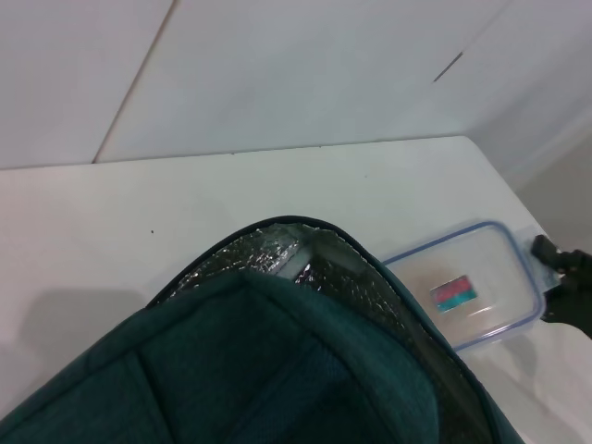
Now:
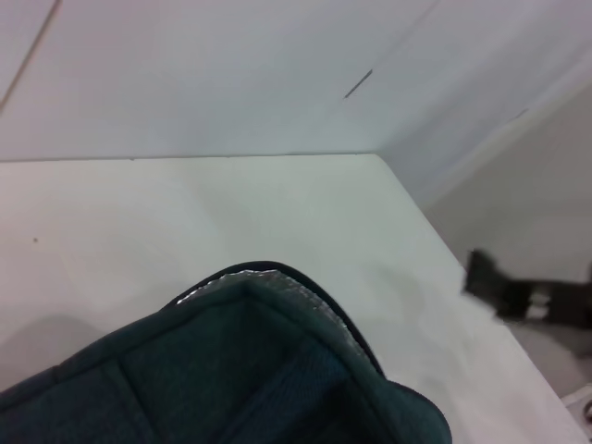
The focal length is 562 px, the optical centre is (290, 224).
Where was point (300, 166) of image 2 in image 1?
[385, 153]
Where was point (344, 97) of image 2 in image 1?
[431, 83]
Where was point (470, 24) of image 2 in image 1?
[563, 2]
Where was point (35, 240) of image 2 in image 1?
[152, 230]
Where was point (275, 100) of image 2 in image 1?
[362, 90]
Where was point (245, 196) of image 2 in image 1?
[333, 184]
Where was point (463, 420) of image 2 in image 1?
[557, 406]
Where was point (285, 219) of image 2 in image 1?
[372, 206]
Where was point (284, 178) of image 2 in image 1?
[370, 166]
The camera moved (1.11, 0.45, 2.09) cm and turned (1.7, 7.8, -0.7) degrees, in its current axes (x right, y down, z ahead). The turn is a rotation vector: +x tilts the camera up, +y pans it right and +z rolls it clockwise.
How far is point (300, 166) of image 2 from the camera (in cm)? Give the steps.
Same point in image 1: (385, 153)
Lens distortion: small
Without the rotation = (385, 153) rotated by (-1.7, -7.8, 0.7) degrees = (308, 171)
Parallax in x = 308 - 300 = 8 px, too small to triangulate
Depth ≈ 70.2 cm
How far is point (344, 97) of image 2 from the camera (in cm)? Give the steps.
Same point in image 1: (431, 83)
Lens distortion: small
Without the rotation = (431, 83) rotated by (-1.7, -7.8, 0.7) degrees = (353, 105)
Parallax in x = 353 - 344 = 9 px, too small to triangulate
Depth ≈ 63.8 cm
